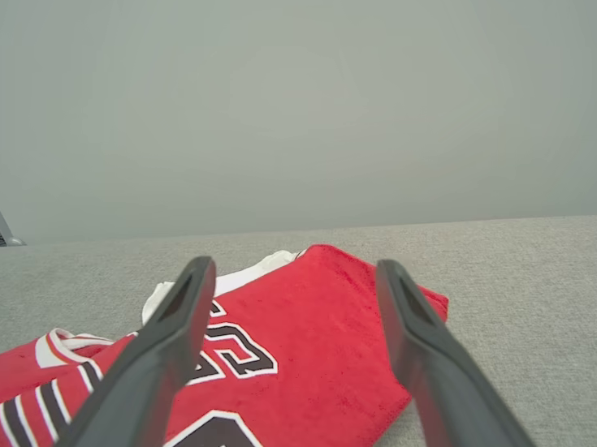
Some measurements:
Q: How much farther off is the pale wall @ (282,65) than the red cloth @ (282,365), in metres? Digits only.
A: 0.358
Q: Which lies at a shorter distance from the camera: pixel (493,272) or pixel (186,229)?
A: pixel (493,272)
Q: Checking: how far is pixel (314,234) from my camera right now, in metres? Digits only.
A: 0.439
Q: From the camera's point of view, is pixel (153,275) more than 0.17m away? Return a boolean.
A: True
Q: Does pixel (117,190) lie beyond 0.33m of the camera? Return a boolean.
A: True
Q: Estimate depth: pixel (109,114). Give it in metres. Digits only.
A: 0.637
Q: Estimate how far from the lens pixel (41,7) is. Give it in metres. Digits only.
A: 0.568
